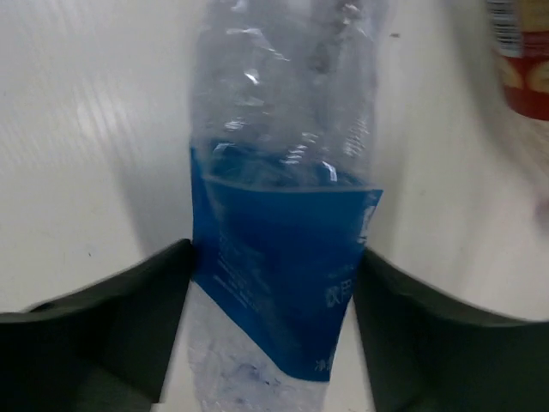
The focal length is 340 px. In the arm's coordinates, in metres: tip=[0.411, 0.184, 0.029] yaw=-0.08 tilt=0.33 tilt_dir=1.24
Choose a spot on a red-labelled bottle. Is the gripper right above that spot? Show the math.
Red-labelled bottle: pixel (521, 60)
Where the gripper would land: (268, 246)
Gap right in the image ≈ 0.075 m
Gap up in the image ≈ 0.079 m
Image right, in the arm's axes = (cos(yaw), sin(yaw)) = (cos(-0.08), sin(-0.08)) = (0.997, -0.080)
Image up, in the arm's axes = (-sin(yaw), cos(yaw)) = (0.080, 0.997)
Move = gap right × image right + gap up × image up = 0.075 × (0.997, -0.080) + 0.079 × (0.080, 0.997) = (0.081, 0.073) m
Target = tip + move = (0.411, 0.184) + (0.081, 0.073) = (0.492, 0.257) m
Length of the move = √(0.081² + 0.073²) = 0.109 m
Lined up (within 0.02 m)? 0.109 ≥ 0.02, so no
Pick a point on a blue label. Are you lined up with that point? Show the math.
Blue label: pixel (283, 257)
Where the gripper would land: (268, 246)
Gap right in the image ≈ 0.003 m
Gap up in the image ≈ 0.025 m, ignoring height (the point only appears below the landing spot because of the viewpoint)
Image right, in the arm's axes = (cos(yaw), sin(yaw)) = (cos(-0.08), sin(-0.08)) = (0.997, -0.080)
Image up, in the arm's axes = (-sin(yaw), cos(yaw)) = (0.080, 0.997)
Move = gap right × image right + gap up × image up = 0.003 × (0.997, -0.080) + 0.025 × (0.080, 0.997) = (0.005, 0.025) m
Target = tip + move = (0.411, 0.184) + (0.005, 0.025) = (0.416, 0.209) m
Length of the move = √(0.005² + 0.025²) = 0.025 m
Lined up (within 0.02 m)? 0.025 ≥ 0.02, so no
